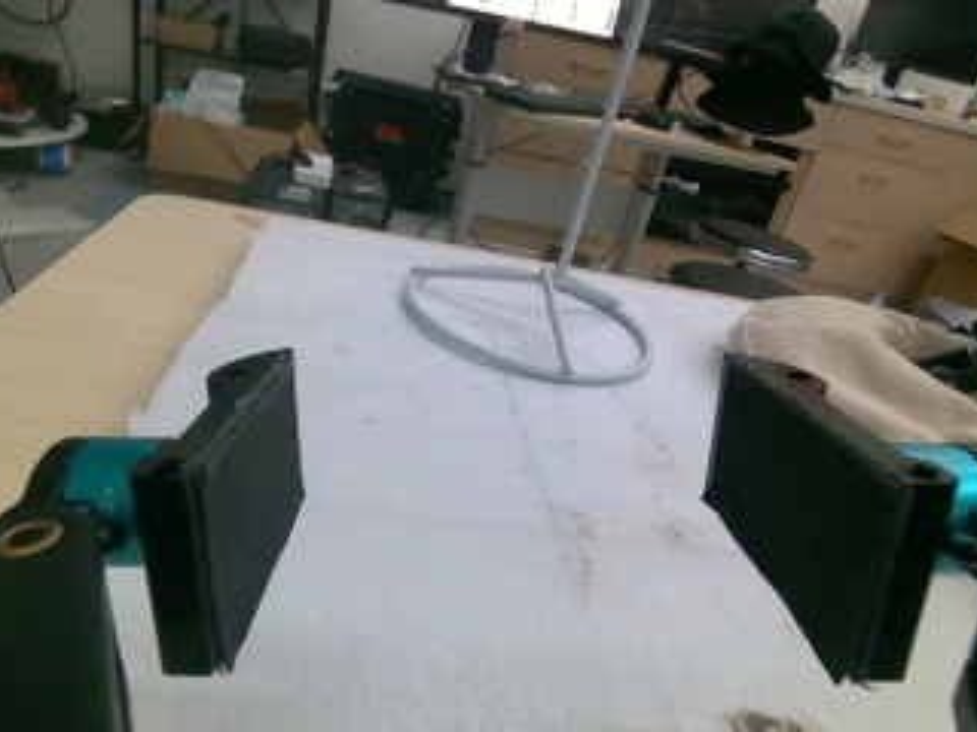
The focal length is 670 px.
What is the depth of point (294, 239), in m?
0.41
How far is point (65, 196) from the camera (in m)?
2.22
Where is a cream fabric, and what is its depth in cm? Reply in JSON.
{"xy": [853, 343], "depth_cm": 32.7}
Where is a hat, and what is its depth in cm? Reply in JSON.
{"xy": [773, 71], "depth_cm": 157.4}
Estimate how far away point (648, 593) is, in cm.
19.9
